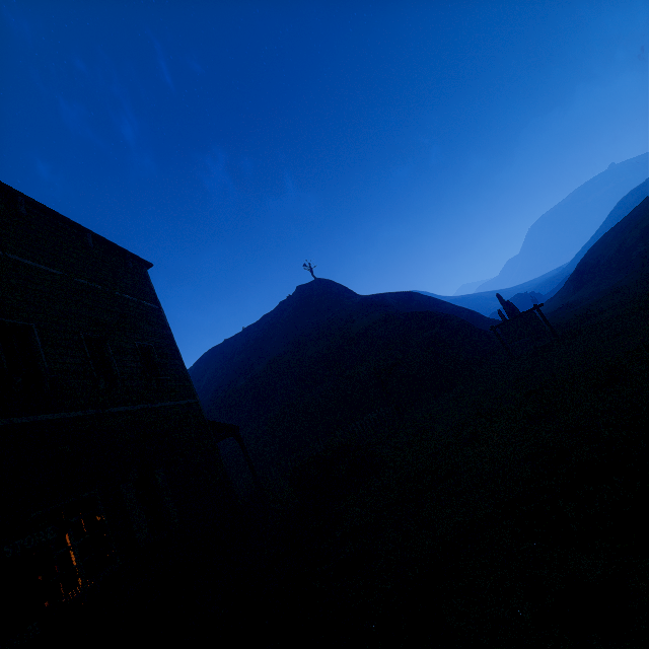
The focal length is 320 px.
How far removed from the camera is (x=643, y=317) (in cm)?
1279

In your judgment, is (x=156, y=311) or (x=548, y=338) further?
(x=548, y=338)

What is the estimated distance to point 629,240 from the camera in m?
35.4

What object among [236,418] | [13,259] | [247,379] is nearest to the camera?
[13,259]

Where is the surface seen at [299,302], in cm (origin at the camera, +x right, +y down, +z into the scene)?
(-388, -340, 5062)

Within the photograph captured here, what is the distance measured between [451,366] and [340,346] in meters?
9.55

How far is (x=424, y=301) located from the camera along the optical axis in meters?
45.6

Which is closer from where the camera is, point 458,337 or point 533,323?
point 533,323

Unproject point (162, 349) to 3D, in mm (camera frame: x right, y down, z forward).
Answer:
(-5787, 889, 11609)

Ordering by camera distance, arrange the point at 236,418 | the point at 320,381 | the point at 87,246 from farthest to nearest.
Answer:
the point at 236,418 → the point at 320,381 → the point at 87,246

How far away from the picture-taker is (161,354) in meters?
11.4

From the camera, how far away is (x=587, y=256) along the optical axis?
4781 cm

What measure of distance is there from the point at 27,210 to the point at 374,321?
23045 millimetres

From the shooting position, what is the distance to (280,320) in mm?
50125

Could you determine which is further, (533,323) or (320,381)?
(320,381)

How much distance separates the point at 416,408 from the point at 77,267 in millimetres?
16222

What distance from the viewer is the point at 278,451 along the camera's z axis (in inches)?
812

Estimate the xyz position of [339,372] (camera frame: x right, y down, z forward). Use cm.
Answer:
(117, 383, 2583)

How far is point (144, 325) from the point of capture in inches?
444

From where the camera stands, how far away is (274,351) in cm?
4319

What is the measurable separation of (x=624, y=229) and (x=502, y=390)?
151ft

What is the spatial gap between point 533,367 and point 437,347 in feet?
28.1

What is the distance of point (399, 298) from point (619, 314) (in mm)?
29820
